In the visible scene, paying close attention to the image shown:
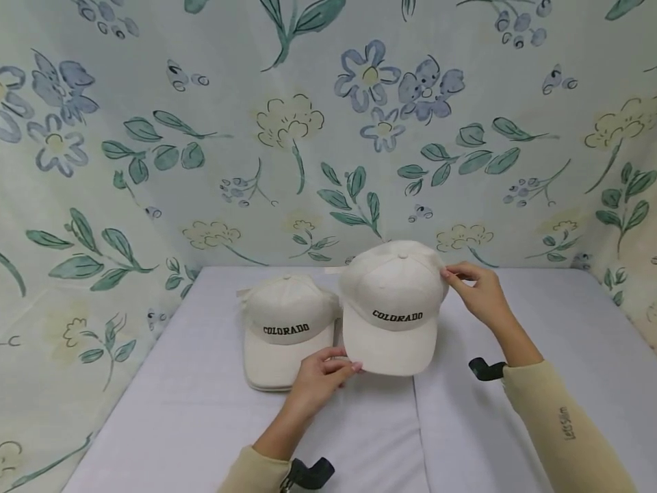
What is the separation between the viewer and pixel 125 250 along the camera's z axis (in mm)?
629

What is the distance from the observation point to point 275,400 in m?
0.591

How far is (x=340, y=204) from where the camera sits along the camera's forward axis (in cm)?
69.3

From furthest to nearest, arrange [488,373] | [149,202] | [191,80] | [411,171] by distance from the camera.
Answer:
[149,202] > [411,171] > [191,80] > [488,373]

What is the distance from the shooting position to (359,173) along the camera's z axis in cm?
64.3

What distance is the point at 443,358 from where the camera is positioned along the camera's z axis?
61.1 centimetres

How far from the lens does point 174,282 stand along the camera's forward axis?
0.760 m

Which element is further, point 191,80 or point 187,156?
point 187,156

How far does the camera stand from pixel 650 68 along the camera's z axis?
0.453m

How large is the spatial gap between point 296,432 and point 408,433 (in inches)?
7.54

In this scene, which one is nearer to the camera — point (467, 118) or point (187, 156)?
point (467, 118)

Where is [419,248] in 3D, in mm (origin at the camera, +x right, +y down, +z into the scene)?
(155, 4, 530)

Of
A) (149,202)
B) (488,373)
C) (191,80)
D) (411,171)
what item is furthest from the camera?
(149,202)

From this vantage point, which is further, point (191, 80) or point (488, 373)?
point (191, 80)

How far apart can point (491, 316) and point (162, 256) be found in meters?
0.655

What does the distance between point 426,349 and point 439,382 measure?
0.097 meters

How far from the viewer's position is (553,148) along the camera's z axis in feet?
1.861

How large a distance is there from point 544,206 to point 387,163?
0.366 metres

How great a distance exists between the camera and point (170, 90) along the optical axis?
55.1 cm

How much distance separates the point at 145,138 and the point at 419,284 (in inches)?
22.40

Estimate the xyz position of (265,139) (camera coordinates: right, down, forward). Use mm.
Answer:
(-112, -216, 596)

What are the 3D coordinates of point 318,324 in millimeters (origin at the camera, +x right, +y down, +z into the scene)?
(-16, 162, 602)

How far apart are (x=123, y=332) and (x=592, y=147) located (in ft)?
3.094
